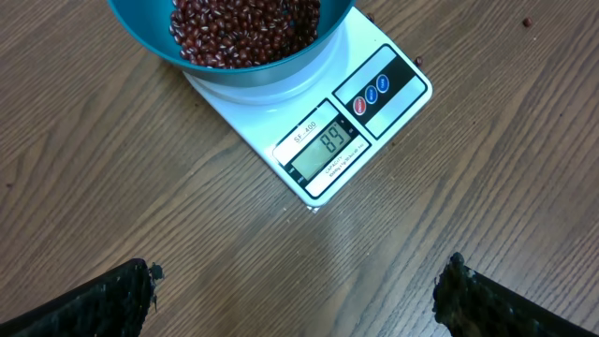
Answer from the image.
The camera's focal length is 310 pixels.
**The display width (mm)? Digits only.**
20

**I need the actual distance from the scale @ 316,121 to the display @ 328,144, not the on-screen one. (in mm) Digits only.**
22

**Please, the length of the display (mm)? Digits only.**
52

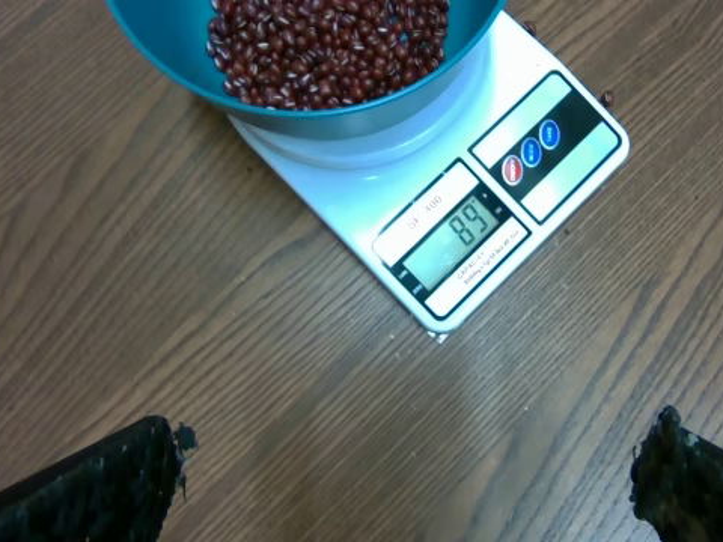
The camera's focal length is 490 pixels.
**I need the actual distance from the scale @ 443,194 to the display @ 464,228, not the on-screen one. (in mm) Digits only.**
20

